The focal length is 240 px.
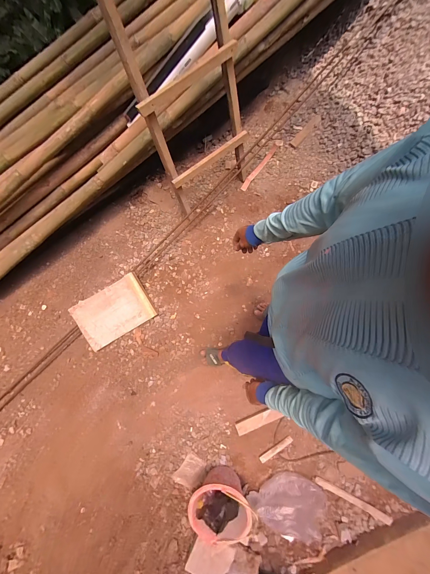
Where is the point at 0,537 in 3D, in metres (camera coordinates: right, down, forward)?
(-1.236, 1.444, 1.385)

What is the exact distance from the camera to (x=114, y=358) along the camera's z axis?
1506 millimetres

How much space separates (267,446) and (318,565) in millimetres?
560

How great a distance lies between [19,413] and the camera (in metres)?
1.503

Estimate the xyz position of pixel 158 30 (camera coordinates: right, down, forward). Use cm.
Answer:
(-21.3, -97.3, 91.3)

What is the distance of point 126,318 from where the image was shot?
1495 mm

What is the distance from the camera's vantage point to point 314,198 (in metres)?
0.477

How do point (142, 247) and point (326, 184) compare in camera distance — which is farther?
point (142, 247)

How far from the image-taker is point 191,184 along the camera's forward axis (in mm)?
1516

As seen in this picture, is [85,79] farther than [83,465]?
No

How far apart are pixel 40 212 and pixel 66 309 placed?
0.623 metres

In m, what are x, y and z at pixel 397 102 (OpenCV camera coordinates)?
(0.957, -0.967, 1.261)

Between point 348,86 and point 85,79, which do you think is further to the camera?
point 348,86

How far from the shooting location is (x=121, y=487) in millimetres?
1392

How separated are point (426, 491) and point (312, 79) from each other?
5.788 ft

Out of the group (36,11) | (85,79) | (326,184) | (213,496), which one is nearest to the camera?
(326,184)

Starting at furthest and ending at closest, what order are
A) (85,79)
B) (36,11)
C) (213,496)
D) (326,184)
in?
(36,11), (213,496), (85,79), (326,184)

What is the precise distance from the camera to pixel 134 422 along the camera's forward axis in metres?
1.457

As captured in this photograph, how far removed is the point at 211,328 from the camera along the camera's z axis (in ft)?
4.815

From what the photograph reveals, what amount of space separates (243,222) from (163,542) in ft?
6.320

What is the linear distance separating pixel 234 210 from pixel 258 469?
1.500 m

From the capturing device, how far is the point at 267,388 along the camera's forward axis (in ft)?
2.118

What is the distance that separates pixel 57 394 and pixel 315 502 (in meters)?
1.558
